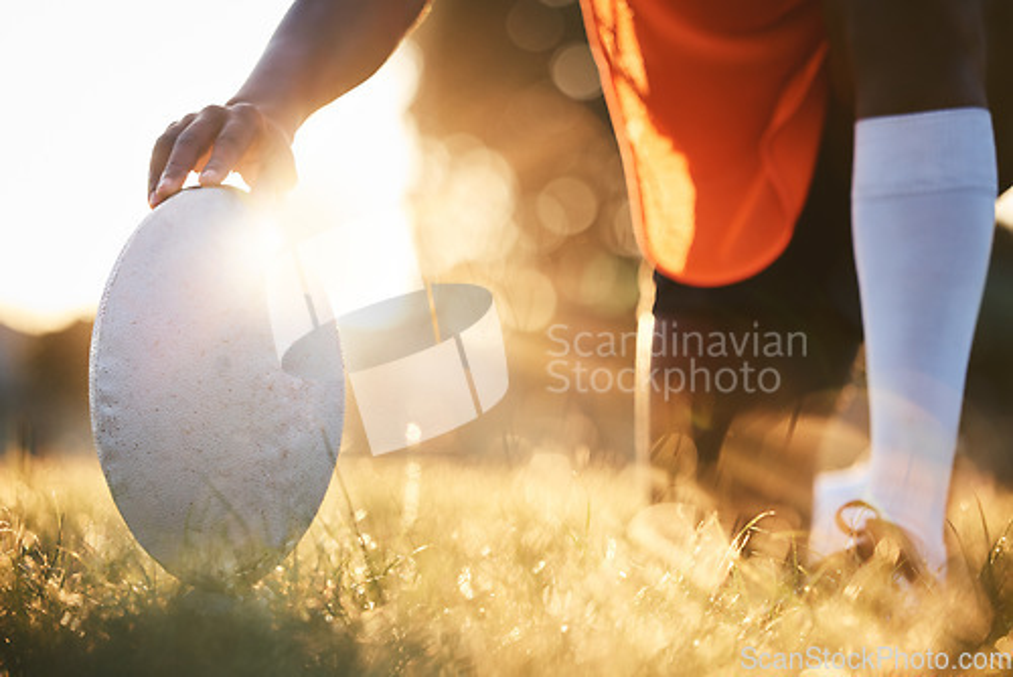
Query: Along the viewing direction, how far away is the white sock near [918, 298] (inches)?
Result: 38.7
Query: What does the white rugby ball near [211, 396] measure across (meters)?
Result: 0.188
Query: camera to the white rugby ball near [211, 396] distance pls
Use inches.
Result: 41.1
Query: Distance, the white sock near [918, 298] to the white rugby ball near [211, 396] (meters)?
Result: 0.523
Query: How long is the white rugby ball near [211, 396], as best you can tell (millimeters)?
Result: 296
